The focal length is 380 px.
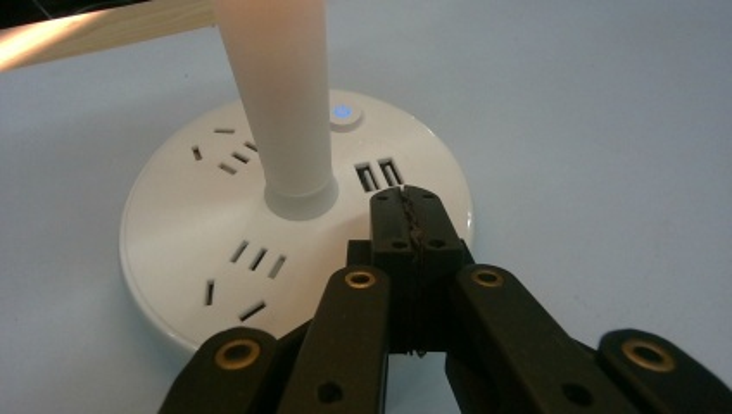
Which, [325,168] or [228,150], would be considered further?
[228,150]

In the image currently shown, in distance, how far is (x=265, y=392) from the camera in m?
0.05

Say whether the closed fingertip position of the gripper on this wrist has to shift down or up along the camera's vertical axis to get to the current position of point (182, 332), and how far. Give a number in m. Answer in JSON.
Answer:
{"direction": "down", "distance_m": 0.026}

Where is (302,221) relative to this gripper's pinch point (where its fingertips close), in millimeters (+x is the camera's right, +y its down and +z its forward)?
(-29, -3, 5)

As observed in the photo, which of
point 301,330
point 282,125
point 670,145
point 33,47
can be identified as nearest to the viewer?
point 301,330

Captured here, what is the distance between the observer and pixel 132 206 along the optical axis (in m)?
0.12

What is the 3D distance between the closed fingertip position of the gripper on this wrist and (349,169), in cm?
3.1

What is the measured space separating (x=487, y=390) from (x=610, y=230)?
129 mm

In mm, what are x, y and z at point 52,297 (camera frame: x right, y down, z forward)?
(-113, 33, 134)

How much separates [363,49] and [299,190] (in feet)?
0.50

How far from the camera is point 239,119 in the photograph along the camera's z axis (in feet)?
0.47

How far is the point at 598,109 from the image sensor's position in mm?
205

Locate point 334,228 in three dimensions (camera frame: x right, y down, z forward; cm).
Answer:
(-1.0, 0.7, 11.7)

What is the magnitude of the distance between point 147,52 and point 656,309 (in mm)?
285

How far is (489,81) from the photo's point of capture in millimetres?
215

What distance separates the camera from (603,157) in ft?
0.60

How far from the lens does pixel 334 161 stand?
0.13 meters

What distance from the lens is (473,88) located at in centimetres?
21.1

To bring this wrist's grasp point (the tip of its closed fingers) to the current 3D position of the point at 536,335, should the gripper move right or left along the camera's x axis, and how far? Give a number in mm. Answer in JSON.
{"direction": "right", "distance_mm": 17}

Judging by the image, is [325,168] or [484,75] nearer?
[325,168]

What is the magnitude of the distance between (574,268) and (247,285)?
0.401 feet

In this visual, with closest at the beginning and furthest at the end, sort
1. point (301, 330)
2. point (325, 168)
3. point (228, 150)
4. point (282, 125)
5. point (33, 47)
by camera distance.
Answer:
point (301, 330) < point (282, 125) < point (325, 168) < point (228, 150) < point (33, 47)

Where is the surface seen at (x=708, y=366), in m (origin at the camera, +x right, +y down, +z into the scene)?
(0.115, 0.054, 0.126)

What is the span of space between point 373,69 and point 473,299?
0.592 ft

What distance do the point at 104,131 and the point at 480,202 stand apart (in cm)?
18.4

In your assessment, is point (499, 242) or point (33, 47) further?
point (33, 47)

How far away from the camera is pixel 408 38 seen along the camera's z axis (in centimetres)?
23.9
